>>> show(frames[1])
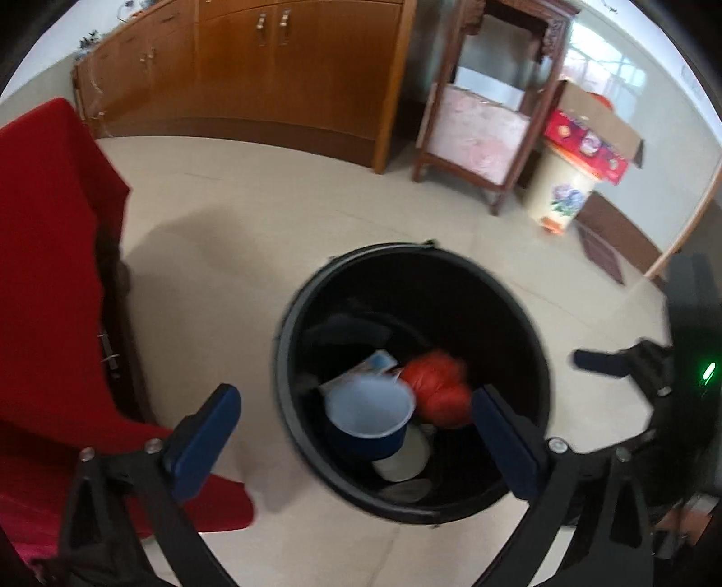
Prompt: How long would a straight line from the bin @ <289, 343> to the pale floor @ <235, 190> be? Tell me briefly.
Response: Roughly 69 centimeters in a straight line.

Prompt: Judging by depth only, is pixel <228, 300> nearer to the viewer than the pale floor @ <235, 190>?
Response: Yes

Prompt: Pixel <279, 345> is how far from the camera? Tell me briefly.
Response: 20 centimeters.

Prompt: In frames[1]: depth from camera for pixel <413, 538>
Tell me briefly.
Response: 30 centimeters or so.

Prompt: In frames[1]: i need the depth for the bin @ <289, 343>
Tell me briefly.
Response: 20 centimeters, roughly.

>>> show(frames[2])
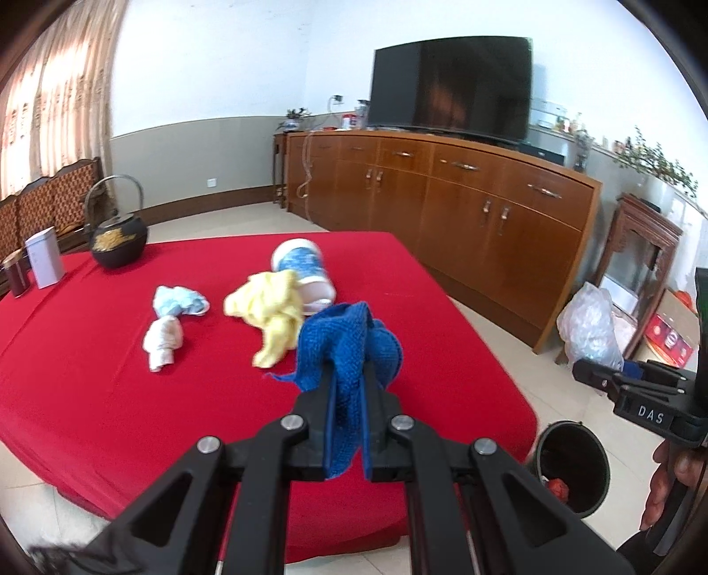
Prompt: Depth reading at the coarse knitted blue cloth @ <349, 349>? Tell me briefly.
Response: Close to 11 centimeters.

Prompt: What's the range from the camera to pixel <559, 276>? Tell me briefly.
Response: 83 centimeters or so.

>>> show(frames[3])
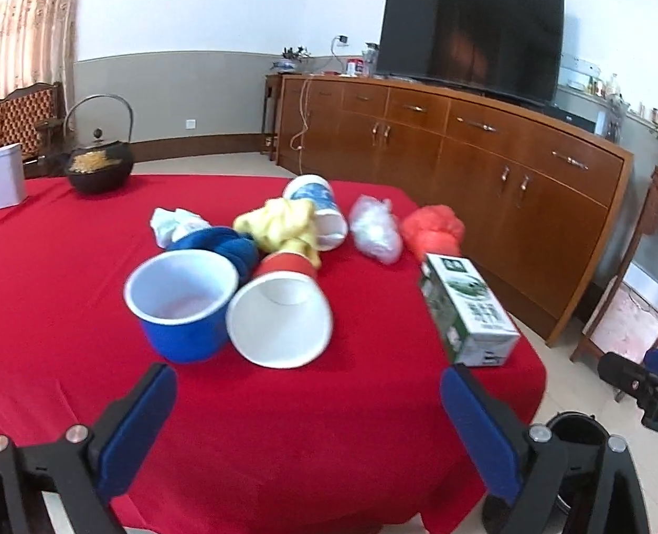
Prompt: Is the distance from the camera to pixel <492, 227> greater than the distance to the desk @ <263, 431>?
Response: Yes

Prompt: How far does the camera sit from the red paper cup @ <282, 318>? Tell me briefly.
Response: Depth: 21 centimeters.

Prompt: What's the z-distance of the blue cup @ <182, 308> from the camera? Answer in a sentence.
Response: The depth is 25 centimeters.

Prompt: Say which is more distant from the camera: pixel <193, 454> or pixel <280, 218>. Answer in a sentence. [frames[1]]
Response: I'd go with pixel <280, 218>.

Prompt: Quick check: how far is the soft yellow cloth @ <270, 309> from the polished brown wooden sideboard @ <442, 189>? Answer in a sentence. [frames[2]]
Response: I get 118 centimeters.

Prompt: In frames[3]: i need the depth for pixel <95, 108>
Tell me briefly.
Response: Looks like 187 centimeters.

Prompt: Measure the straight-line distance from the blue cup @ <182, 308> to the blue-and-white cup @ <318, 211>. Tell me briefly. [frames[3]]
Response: Somewhere around 19 centimeters.

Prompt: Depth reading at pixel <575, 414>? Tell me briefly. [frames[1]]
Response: Maybe 44 centimeters.

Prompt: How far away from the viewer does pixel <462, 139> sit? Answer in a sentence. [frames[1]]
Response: The camera is 67 centimeters from pixel <462, 139>.

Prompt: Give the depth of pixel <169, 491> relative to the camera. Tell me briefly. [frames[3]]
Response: Approximately 27 centimeters.

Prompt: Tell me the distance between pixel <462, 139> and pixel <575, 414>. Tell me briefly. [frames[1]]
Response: About 80 centimeters, straight-line.

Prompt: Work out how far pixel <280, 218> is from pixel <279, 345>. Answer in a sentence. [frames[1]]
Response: My estimate is 53 centimeters.

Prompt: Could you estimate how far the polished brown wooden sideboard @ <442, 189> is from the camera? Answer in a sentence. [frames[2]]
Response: Its depth is about 116 centimeters.

